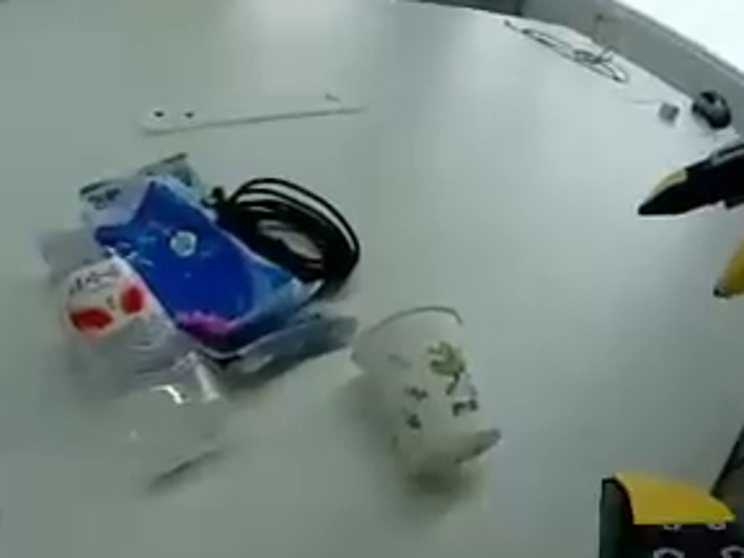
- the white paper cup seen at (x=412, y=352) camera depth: 11.4 inches
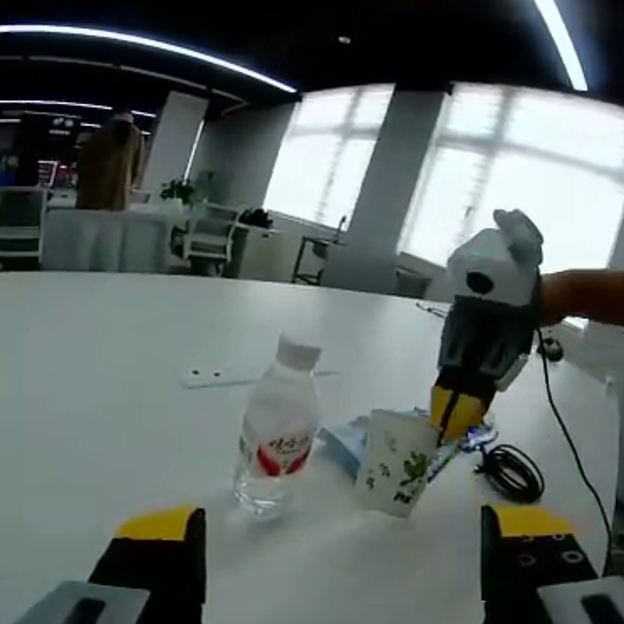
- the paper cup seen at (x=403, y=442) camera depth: 12.0 inches
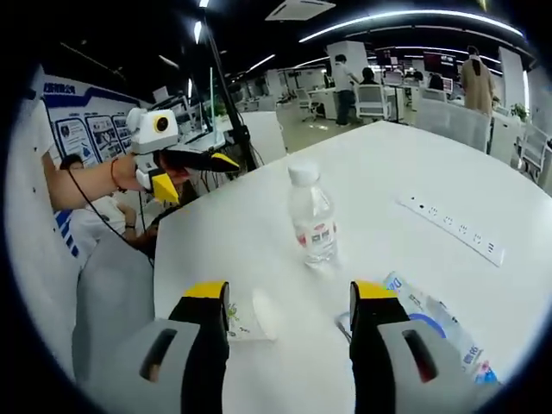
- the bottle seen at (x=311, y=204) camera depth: 8.0 inches
